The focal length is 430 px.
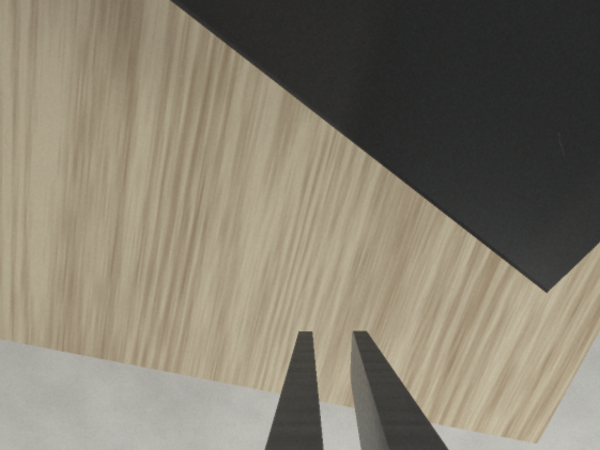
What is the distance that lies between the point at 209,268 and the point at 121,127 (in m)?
0.074

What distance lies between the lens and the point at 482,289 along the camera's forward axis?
0.683 feet

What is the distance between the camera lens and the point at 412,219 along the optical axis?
0.641 feet

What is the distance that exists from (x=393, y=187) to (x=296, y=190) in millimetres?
43

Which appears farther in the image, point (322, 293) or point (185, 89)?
point (322, 293)

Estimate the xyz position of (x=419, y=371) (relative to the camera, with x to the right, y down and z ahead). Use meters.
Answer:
(0.062, 0.076, 0.223)

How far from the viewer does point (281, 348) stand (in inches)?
8.53

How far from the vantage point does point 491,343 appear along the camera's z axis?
0.218 m

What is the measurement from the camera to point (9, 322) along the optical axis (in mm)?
208

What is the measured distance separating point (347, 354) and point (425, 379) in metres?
0.045

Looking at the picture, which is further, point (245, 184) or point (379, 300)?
point (379, 300)

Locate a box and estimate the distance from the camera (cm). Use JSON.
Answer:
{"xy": [456, 84], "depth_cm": 8.2}

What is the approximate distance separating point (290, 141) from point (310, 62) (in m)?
0.103

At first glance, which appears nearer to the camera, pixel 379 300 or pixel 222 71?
pixel 222 71

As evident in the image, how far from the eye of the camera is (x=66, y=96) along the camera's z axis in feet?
0.571

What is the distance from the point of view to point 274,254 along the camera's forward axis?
200 mm

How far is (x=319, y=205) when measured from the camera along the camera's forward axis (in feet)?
0.631

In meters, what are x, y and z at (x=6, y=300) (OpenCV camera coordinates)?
(-0.142, 0.037, 0.204)
